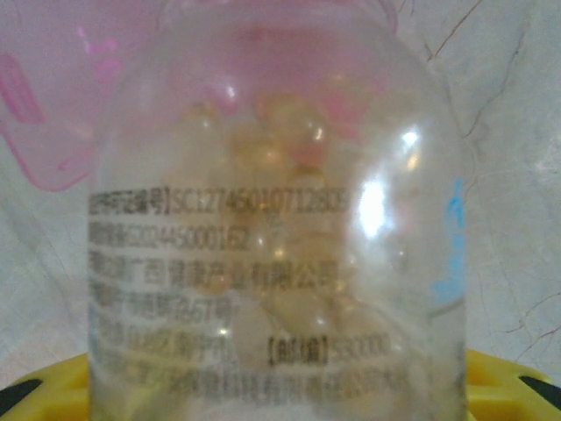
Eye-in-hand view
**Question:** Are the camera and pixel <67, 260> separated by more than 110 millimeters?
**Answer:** yep

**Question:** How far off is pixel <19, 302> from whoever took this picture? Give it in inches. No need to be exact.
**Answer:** 8 inches

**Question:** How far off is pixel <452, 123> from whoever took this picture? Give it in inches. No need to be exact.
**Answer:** 3 inches

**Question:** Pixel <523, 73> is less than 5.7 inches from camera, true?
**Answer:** yep

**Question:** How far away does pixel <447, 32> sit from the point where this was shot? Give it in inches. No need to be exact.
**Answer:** 3 inches

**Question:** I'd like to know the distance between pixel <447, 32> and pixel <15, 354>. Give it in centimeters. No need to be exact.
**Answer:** 33 centimeters

